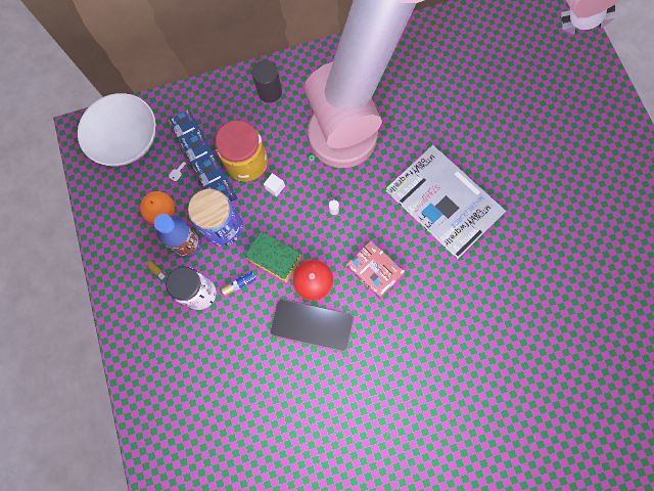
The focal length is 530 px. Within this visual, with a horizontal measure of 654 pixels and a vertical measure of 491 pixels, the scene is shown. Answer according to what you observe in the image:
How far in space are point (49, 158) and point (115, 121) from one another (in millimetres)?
1201

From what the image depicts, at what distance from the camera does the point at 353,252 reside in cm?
100.9

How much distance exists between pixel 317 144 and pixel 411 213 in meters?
0.225

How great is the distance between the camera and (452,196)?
39.93 inches

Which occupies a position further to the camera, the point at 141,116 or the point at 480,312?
the point at 141,116

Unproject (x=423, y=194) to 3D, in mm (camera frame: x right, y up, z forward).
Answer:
(185, 97, 1017)

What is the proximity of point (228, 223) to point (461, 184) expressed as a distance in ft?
1.469

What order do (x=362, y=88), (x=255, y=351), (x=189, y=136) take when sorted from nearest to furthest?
(x=362, y=88) → (x=255, y=351) → (x=189, y=136)

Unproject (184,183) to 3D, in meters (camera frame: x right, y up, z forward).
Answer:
(-0.284, 0.123, 1.055)

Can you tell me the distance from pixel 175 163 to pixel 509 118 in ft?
2.227

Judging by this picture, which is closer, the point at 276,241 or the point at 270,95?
the point at 276,241

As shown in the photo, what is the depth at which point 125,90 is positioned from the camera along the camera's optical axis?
1.548 meters

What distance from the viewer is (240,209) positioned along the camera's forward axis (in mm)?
1038

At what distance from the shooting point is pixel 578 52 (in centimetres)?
109.9

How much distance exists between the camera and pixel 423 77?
109.6cm

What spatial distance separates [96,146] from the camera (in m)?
1.065

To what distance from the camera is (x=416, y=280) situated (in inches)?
39.05

